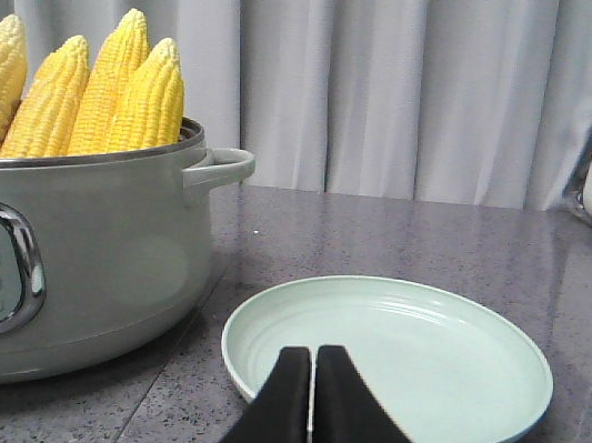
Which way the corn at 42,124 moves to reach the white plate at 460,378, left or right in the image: right.
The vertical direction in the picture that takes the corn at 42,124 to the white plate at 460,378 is down.
